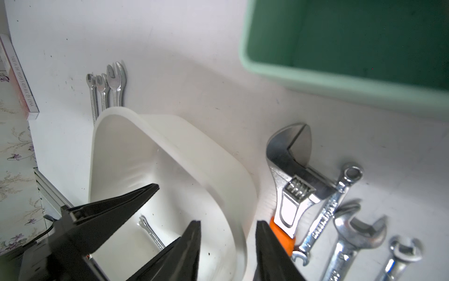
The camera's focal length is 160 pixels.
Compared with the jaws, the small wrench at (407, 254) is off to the right.
